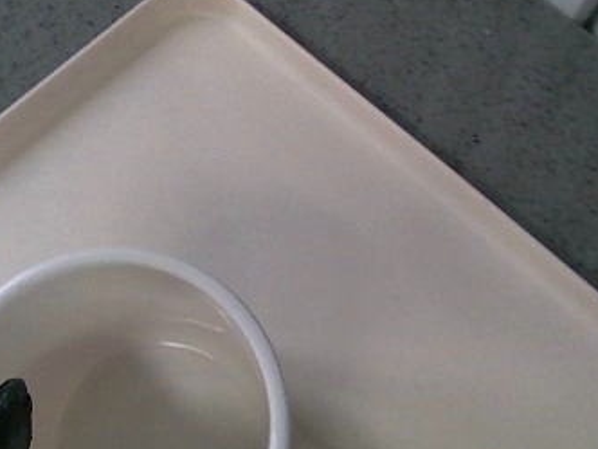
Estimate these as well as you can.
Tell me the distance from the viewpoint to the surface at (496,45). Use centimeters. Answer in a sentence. The surface at (496,45) appears at a camera distance of 33.1 centimeters.
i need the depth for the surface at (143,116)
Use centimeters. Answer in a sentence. The estimated depth of the surface at (143,116) from the camera is 31.2 centimeters.
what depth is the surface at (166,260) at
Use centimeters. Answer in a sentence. From where the picture was taken, the surface at (166,260) is about 19.6 centimeters away.
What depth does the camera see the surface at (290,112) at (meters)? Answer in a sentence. The range from the camera to the surface at (290,112) is 0.314 meters.
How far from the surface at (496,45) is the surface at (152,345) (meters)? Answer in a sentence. Going straight from the surface at (152,345) to the surface at (496,45) covers 0.202 meters.
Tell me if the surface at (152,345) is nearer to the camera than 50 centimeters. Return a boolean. True
